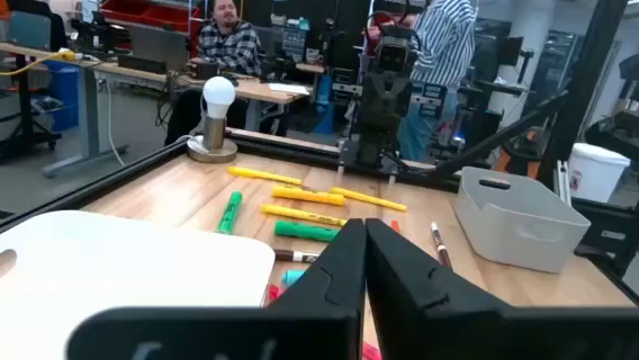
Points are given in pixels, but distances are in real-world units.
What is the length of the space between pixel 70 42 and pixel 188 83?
2.996 ft

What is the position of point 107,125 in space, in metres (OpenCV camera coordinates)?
(-1.701, -0.439, 2.973)

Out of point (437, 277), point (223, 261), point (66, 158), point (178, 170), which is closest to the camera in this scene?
point (437, 277)

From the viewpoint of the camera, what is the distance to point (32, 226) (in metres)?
0.31

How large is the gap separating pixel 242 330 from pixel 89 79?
10.140ft

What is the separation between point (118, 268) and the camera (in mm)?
324

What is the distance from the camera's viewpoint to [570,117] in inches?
26.69

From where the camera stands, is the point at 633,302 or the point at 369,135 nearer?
the point at 633,302

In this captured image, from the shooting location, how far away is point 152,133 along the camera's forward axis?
3.35 meters

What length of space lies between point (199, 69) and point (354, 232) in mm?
2249

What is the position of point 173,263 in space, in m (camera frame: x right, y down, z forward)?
(-0.126, 0.073, 0.322)

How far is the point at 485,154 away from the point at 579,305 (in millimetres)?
354

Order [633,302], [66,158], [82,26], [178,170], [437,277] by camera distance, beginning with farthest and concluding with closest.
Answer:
[66,158], [82,26], [178,170], [633,302], [437,277]

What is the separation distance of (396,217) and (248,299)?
0.38 m

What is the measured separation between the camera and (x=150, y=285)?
32.7cm

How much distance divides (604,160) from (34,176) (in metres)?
4.58

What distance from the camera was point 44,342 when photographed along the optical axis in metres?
0.29

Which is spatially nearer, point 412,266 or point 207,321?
point 207,321

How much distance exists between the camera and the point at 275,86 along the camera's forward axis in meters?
2.34

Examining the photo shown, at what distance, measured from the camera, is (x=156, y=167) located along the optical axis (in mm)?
648

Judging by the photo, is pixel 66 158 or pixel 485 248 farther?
pixel 66 158

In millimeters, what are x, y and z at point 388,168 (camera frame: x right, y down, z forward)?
(148, -25, 772)

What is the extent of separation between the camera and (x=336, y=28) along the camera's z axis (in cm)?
392.7
